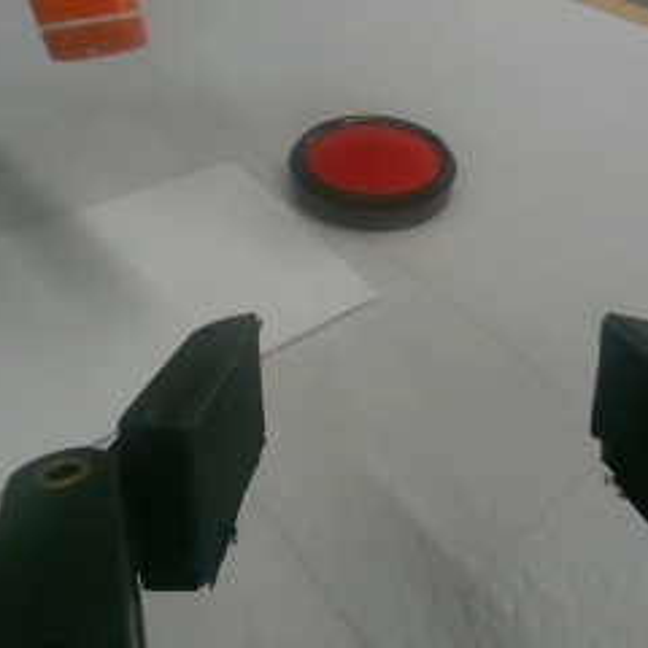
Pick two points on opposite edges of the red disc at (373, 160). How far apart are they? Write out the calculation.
Real span ≈ 5.6 cm
Endpoints: (306, 160), (441, 160)
Span in the image = 441 - 306 = 135 px
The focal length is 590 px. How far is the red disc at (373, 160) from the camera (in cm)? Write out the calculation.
Distance from the camera = focal length * real span / span in the image = 590 * 5.6 / 135 = 24.5 cm
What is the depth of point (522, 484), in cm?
15.8
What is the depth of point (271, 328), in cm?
19.2
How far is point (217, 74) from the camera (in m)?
0.314
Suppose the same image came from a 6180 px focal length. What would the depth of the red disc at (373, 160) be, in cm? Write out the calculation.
Distance from the camera = focal length * real span / span in the image = 6180 * 5.6 / 135 = 256.4 cm
